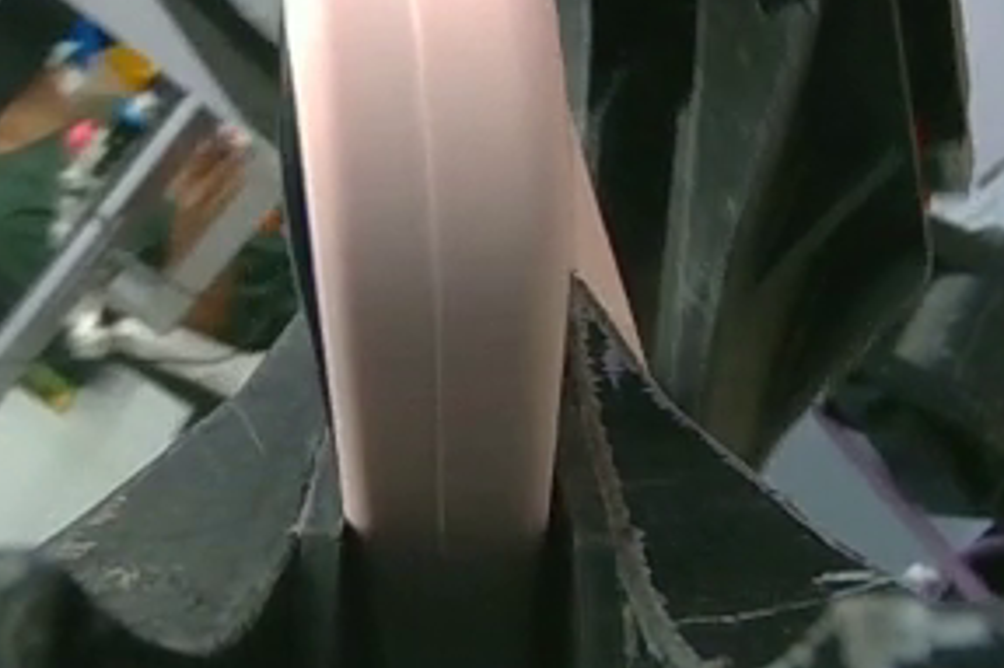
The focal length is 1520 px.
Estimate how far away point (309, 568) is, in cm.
7.8
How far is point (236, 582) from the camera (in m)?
0.07
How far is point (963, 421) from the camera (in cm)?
50.4
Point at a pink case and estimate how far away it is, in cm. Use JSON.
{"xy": [453, 222], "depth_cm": 7.9}
